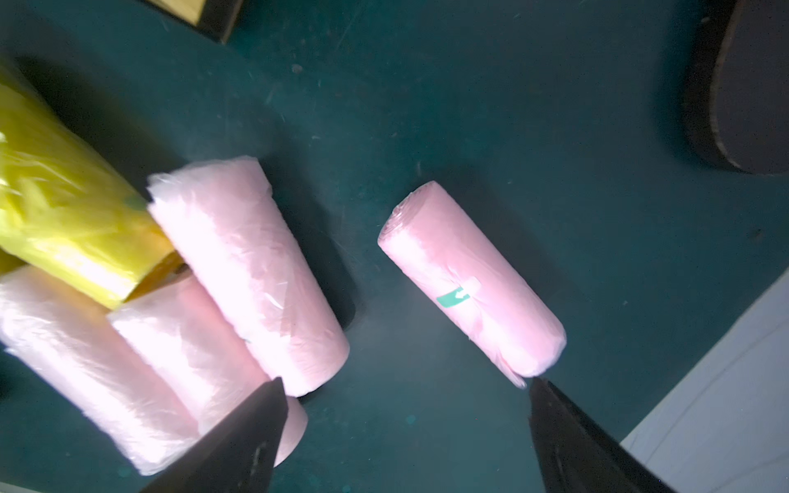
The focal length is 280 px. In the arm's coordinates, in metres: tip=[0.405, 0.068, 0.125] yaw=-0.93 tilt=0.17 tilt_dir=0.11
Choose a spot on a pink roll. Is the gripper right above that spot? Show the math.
Pink roll: pixel (431, 238)
Spot straight below the gripper: (392, 264)
Error right in the image ≈ 0.019 m
Error up in the image ≈ 0.031 m
Image right, in the arm's axes = (cos(yaw), sin(yaw)) = (cos(-0.93), sin(-0.93)) = (0.598, -0.802)
Image up, in the arm's axes = (-sin(yaw), cos(yaw)) = (0.802, 0.598)
Move = error right × image right + error up × image up = 0.019 × (0.598, -0.802) + 0.031 × (0.802, 0.598) = (0.036, 0.003) m
Goal = tip + move = (0.405, 0.068) + (0.036, 0.003) = (0.441, 0.071) m
Distance to move = √(0.036² + 0.003²) = 0.036 m
Lined up (within 0.02 m)? 0.036 ≥ 0.02, so no
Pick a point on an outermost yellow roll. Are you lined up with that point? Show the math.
Outermost yellow roll: pixel (78, 226)
Spot straight below the gripper: (392, 264)
Error right in the image ≈ -0.158 m
Error up in the image ≈ 0.042 m
Image right, in the arm's axes = (cos(yaw), sin(yaw)) = (cos(-0.93), sin(-0.93)) = (0.598, -0.802)
Image up, in the arm's axes = (-sin(yaw), cos(yaw)) = (0.802, 0.598)
Move = error right × image right + error up × image up = -0.158 × (0.598, -0.802) + 0.042 × (0.802, 0.598) = (-0.061, 0.152) m
Goal = tip + move = (0.405, 0.068) + (-0.061, 0.152) = (0.344, 0.220) m
Distance to move = √((-0.061)² + 0.152²) = 0.164 m
Lined up (within 0.02 m)? 0.164 ≥ 0.02, so no
